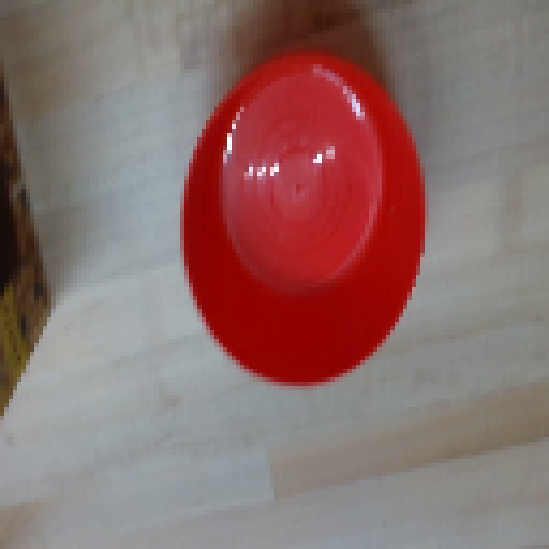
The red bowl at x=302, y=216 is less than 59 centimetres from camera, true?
yes

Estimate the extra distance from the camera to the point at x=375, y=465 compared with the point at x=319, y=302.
~5.1 centimetres

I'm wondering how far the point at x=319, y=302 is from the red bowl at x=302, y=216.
~3.6 centimetres

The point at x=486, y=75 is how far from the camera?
~25.1 centimetres

